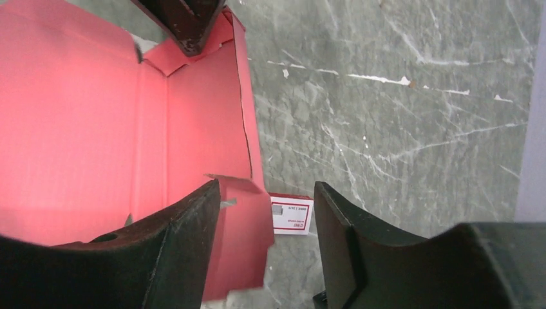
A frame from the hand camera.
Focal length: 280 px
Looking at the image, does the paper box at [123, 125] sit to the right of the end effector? no
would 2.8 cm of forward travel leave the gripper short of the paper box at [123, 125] yes
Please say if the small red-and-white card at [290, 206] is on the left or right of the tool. right
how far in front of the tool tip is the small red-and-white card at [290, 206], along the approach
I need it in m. 0.058
